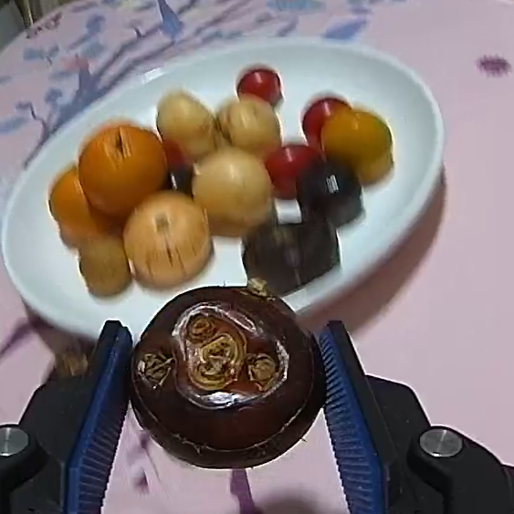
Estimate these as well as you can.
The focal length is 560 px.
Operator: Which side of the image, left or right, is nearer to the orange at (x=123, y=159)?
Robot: Left.
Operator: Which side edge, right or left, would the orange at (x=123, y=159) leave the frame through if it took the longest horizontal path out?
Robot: Right.
